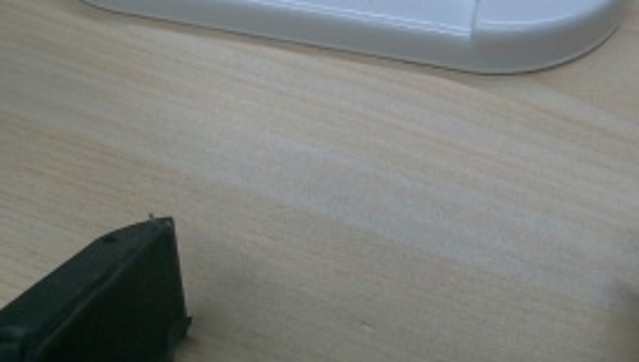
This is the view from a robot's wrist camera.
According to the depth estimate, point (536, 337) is 9.1 centimetres from the camera.
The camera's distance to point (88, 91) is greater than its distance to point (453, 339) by 4.0 centimetres.
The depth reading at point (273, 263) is 10.5 centimetres.
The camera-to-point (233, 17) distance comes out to 13.3 centimetres.
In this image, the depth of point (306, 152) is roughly 11.7 centimetres.
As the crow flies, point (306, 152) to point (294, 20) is 3.5 centimetres.
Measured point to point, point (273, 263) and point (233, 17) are 6.5 centimetres apart.
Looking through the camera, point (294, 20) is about 12.8 centimetres away.
